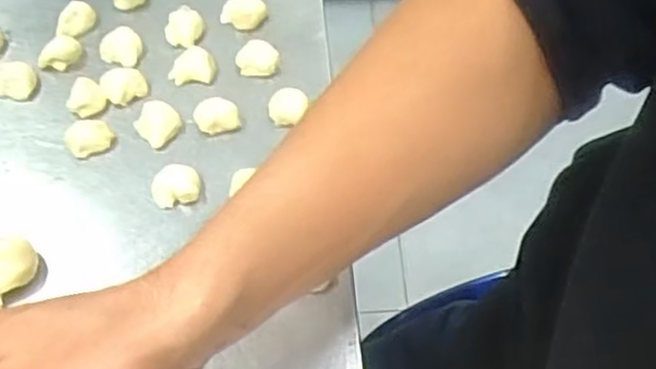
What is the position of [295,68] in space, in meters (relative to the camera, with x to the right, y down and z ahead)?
(-0.023, -0.081, 0.518)

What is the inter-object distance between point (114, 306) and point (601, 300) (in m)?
0.19

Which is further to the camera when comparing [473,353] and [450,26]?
[473,353]

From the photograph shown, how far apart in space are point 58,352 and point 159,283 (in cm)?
4.9

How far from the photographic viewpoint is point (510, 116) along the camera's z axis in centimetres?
36.4

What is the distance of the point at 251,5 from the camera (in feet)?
1.74

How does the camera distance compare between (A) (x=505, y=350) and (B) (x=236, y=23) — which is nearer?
(A) (x=505, y=350)

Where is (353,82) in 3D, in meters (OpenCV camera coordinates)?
(0.012, -0.047, 0.343)

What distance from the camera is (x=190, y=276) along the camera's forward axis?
0.29 meters

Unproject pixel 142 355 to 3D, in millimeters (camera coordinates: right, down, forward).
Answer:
(-71, 65, 273)

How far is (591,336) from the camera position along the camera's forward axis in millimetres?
289

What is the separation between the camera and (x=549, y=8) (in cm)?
32.1

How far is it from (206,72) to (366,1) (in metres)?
1.47

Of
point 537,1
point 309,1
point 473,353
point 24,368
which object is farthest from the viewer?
point 309,1

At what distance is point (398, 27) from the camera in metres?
0.35

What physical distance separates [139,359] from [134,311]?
0.067ft

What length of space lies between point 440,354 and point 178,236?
0.687 ft

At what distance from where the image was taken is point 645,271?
27.4 cm

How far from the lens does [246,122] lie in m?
0.48

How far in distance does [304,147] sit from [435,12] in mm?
89

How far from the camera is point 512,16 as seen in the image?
34.4 cm

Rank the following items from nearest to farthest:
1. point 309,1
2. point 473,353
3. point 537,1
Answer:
point 537,1 → point 473,353 → point 309,1
